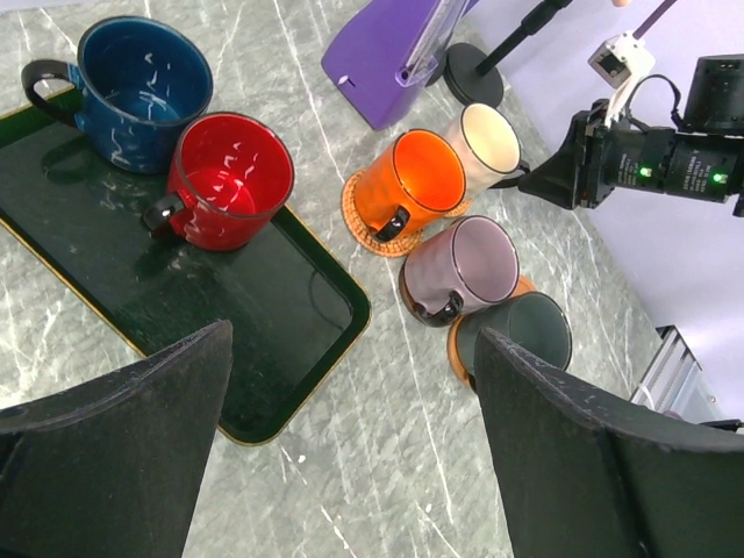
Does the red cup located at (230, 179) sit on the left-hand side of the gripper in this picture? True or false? True.
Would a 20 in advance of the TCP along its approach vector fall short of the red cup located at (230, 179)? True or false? False.
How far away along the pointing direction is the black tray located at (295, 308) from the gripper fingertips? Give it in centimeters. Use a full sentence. The axial distance from the jaws to the black tray located at (295, 308) is 16.9 cm.
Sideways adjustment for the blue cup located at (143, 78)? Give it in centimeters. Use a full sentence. Seen from the wrist camera, the blue cup located at (143, 78) is offset from the fingertips by 18.7 cm left.
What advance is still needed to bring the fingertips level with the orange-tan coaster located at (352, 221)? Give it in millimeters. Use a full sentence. The remaining forward travel before the fingers are even with the orange-tan coaster located at (352, 221) is 275 mm.
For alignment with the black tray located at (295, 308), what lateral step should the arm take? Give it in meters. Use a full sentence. For the fingers to line up with the black tray located at (295, 308), the hand should shift 0.066 m left.
